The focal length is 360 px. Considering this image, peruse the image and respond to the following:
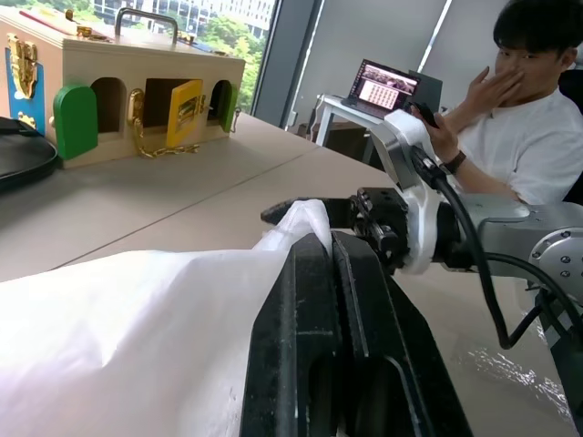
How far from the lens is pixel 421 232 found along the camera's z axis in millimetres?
254

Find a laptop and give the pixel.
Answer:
(383, 86)

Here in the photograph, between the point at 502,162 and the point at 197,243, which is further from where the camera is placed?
the point at 502,162

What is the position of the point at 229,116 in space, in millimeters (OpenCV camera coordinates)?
(-103, -168, 583)

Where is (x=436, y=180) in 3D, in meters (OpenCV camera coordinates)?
(0.088, -0.024, 0.219)

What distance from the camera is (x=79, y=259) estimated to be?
300 millimetres

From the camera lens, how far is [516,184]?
890 mm

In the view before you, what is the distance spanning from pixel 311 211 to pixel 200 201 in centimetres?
34.7

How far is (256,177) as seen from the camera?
54.2cm

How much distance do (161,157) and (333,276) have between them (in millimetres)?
474

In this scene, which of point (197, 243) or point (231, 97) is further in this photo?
point (231, 97)

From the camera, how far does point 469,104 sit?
87.3 cm

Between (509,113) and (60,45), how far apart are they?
969 mm

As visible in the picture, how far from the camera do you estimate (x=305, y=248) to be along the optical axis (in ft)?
0.28

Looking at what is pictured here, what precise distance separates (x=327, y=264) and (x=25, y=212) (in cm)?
35.7

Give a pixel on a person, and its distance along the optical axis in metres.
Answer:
[518, 136], 0.899 metres

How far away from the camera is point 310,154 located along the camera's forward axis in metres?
0.74

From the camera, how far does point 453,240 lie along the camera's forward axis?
0.26 m
